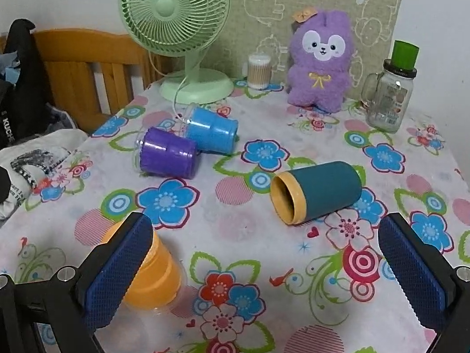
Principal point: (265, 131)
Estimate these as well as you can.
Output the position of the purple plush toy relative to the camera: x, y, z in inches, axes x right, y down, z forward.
(4.7, -7.5, 20.9)

